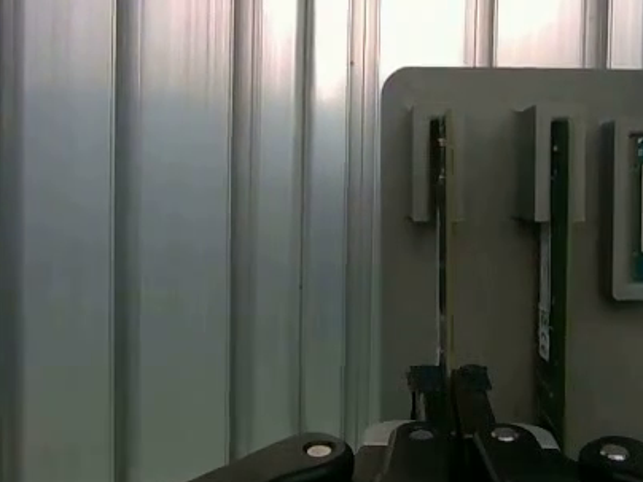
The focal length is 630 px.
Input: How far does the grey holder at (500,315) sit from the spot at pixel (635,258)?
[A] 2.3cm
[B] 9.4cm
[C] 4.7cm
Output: [C]
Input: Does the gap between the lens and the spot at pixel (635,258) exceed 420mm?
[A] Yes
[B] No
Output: [B]
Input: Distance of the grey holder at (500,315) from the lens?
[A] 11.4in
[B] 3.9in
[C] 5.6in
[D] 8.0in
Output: [D]
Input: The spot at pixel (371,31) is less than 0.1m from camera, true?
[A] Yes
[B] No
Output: [B]
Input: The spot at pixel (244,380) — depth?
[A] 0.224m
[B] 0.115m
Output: [A]
